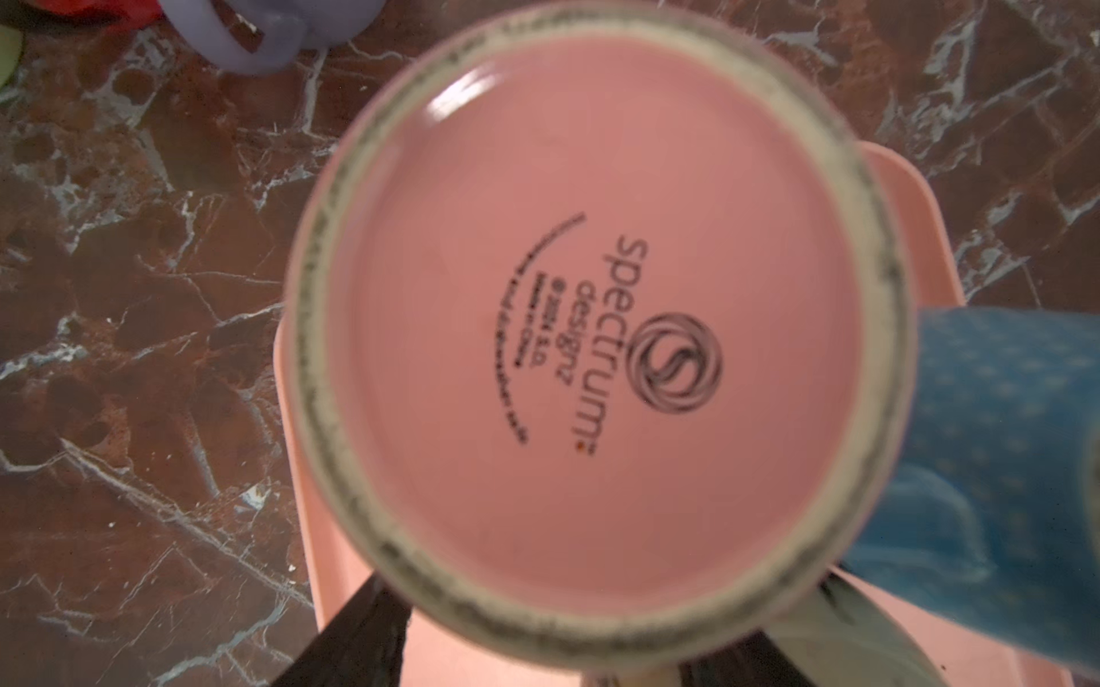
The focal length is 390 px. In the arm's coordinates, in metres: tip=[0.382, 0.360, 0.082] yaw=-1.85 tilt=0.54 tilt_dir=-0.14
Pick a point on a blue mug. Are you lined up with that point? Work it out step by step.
Blue mug: at (981, 453)
Going straight down, the gripper lands at: (545, 485)
Error right in the image ≈ 0.081 m
Error up in the image ≈ 0.030 m
Image right, in the arm's axes = (cos(yaw), sin(yaw)) = (cos(-1.85), sin(-1.85)) = (-0.276, -0.961)
Image up, in the arm's axes = (-sin(yaw), cos(yaw)) = (0.961, -0.276)
Move = error right × image right + error up × image up = 0.081 × (-0.276, -0.961) + 0.030 × (0.961, -0.276) = (0.006, -0.086) m
Goal = tip + move = (0.382, 0.360) + (0.006, -0.086) = (0.388, 0.274) m
Length of the move = √(0.006² + (-0.086)²) = 0.086 m
Lined up (within 0.02 m)? 0.086 ≥ 0.02, so no
